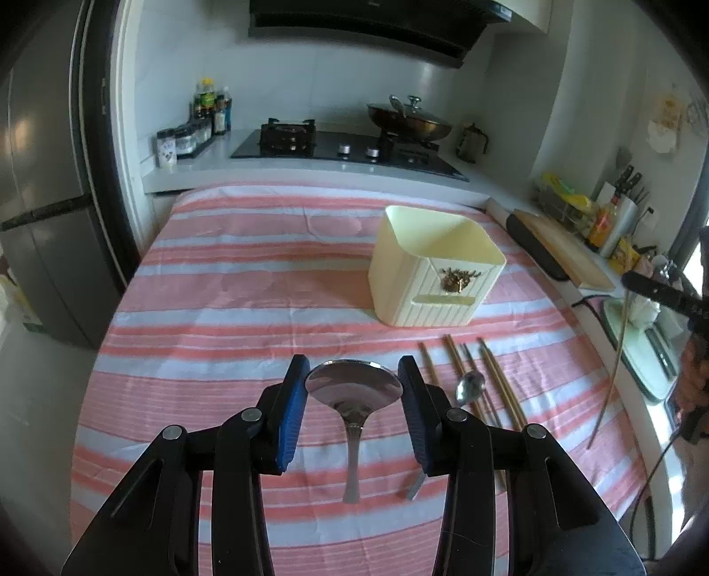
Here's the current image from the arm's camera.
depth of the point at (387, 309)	37.0 cm
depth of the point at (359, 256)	48.7 cm
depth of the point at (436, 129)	77.5 cm
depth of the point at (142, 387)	24.3 cm
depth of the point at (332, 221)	56.3 cm
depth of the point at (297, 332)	34.9 cm
